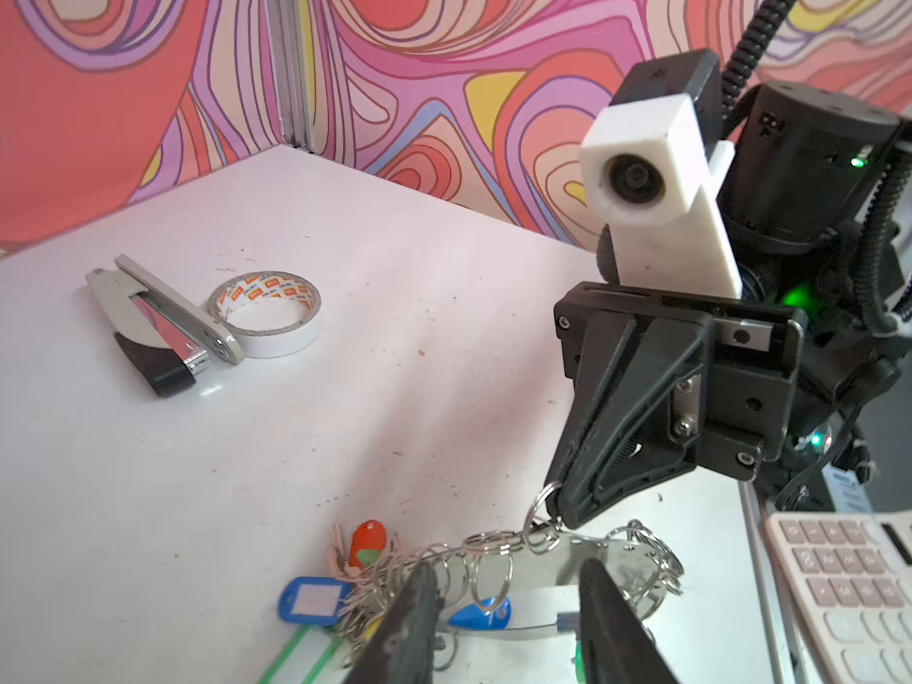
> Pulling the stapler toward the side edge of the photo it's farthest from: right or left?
right
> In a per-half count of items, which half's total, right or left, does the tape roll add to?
left
